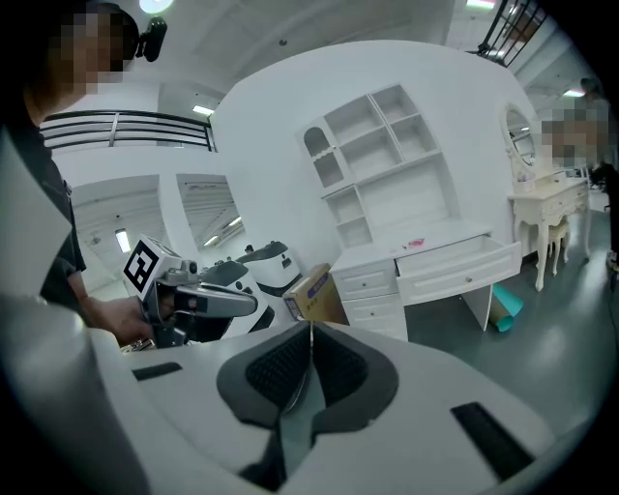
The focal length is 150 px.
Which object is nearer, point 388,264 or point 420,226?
point 388,264

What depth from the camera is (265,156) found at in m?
1.59

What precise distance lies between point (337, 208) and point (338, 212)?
0.142ft

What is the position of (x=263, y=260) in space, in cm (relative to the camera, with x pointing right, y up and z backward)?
(-42.4, -10.6, -127.1)

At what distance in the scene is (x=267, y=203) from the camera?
1772mm

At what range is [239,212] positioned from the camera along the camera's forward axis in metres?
2.05

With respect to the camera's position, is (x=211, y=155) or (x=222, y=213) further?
(x=222, y=213)

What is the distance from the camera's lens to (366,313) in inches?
36.02

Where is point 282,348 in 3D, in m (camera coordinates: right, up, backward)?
(-0.016, -0.056, -0.073)

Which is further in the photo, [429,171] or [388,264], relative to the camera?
[429,171]

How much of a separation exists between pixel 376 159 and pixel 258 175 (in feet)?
4.60

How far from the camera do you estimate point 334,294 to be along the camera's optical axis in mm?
1411

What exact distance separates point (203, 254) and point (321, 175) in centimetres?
657.8

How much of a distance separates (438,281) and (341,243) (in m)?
0.84

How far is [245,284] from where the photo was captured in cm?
89.9

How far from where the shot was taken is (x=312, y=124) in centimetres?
101.2

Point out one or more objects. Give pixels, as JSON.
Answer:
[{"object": "drawer", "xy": [455, 265]}]

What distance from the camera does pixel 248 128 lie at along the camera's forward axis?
1578mm
